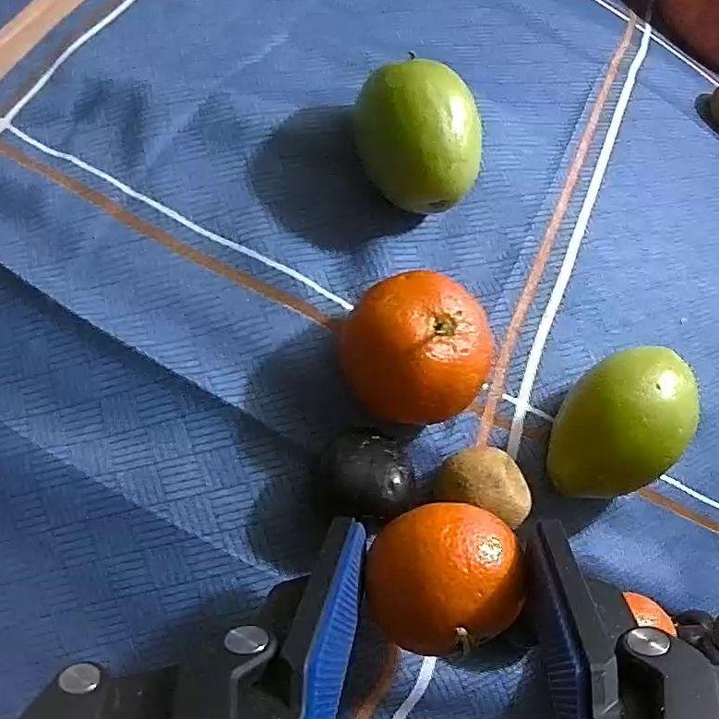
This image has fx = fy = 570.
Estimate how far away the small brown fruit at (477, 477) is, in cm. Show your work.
Real span: about 2.5 cm
Edge pixels: (442, 464), (530, 498)
Span in the image = sqrt((530 - 442)^2 + (498 - 464)^2) = 94 px
Depth = focal length * real span / span in the image = 570 * 2.5 / 94 = 15.2 cm
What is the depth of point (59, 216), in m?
0.136
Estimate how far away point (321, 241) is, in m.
0.161
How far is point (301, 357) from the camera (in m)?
0.152
